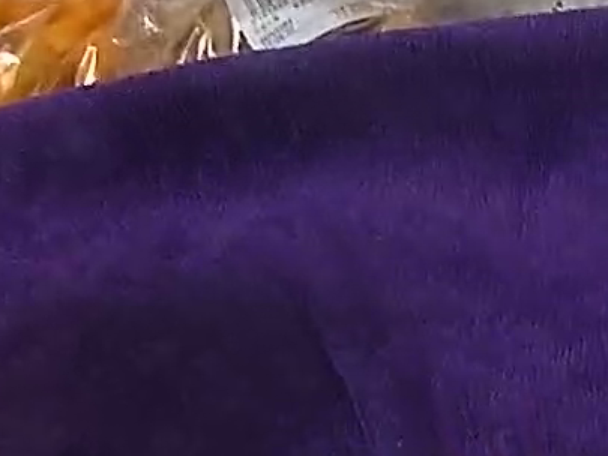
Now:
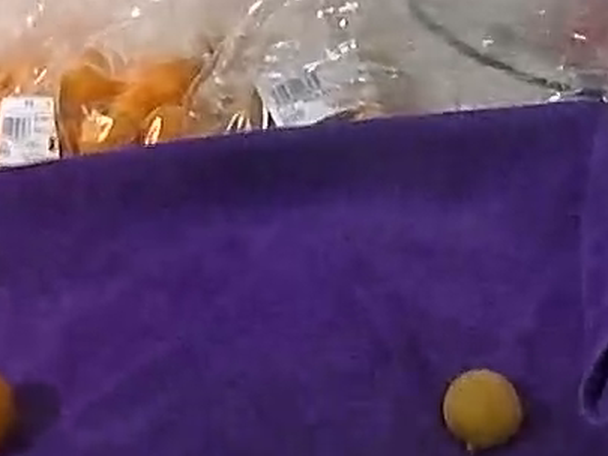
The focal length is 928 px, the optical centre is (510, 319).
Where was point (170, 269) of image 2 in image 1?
[75, 297]
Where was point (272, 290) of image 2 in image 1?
[214, 345]
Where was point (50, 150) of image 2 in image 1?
out of view
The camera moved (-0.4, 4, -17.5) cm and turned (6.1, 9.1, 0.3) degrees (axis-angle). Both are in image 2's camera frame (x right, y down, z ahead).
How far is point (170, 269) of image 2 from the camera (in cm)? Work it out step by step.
In image 1: (75, 297)
Lens distortion: too large to triangulate
Depth by eye: about 38.2 cm
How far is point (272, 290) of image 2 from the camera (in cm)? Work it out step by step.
In image 1: (214, 345)
Lens distortion: too large to triangulate
Depth by eye: about 36.8 cm
